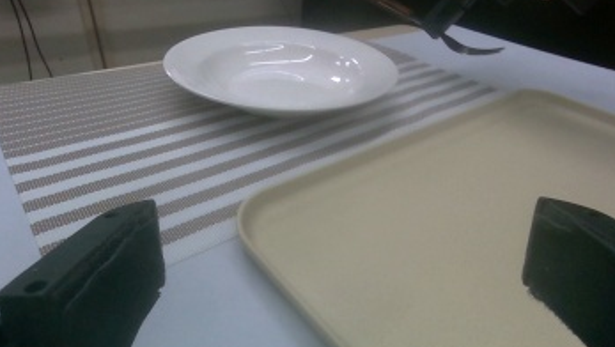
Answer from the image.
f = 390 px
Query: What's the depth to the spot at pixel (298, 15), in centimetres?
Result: 181.8 centimetres.
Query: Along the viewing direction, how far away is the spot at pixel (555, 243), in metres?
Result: 0.081 metres.
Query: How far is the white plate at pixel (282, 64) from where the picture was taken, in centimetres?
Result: 42.1 centimetres.
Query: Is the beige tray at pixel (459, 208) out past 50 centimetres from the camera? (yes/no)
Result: No.
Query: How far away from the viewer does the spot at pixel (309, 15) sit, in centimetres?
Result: 156.9 centimetres.
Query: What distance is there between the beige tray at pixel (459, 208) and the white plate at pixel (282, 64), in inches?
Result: 10.0 inches.
